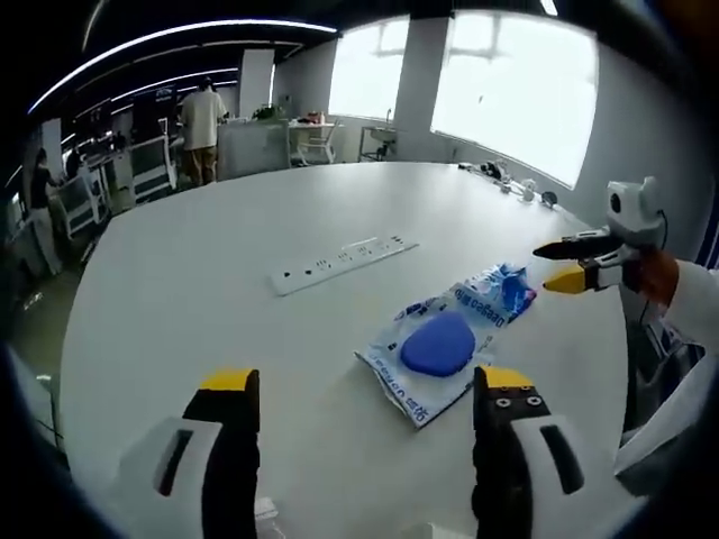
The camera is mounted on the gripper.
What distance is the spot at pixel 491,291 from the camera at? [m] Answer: 0.338
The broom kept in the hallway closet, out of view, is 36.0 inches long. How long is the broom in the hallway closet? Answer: 36.0 inches
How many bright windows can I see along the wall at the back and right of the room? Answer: There are two bright windows.
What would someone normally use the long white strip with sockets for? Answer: It is used to plug in several electrical devices from a single outlet.
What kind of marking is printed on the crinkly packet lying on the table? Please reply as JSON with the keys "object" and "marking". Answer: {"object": "packet", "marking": "printed lettering"}
